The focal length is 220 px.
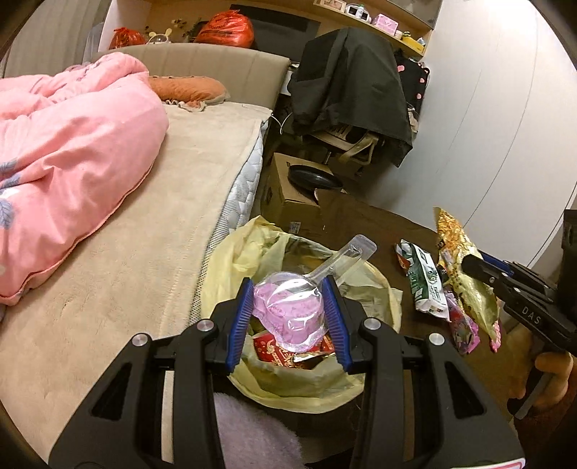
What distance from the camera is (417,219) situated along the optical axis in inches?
44.86

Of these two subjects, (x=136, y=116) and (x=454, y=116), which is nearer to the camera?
(x=136, y=116)

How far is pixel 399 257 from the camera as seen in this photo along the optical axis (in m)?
0.337

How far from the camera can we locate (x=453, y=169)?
877mm

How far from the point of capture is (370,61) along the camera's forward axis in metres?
0.740

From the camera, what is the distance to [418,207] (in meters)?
1.141

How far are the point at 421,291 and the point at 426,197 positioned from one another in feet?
3.426

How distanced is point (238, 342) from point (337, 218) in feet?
1.211

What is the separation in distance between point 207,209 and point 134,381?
284 mm

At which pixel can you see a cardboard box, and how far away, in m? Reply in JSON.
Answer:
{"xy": [292, 198], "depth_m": 0.812}

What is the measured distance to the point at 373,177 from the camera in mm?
1729

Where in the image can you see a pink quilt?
(64,144)

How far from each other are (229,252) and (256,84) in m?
1.146

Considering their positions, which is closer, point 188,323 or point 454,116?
point 188,323

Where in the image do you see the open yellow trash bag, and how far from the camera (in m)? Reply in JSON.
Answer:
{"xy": [307, 382], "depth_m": 0.184}

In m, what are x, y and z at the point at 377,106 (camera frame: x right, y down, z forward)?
(0.431, -0.580, 0.858)

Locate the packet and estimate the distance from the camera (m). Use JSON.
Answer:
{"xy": [455, 246], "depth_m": 0.179}

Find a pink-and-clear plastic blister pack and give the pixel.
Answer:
(289, 313)

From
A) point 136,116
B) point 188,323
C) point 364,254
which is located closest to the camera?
point 364,254

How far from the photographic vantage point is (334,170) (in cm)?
142.6

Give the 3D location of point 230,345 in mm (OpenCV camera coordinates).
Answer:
(-20, 41, 70)

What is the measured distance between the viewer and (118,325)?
0.481 ft

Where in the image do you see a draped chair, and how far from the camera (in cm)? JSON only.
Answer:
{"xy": [349, 93], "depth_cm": 83.8}
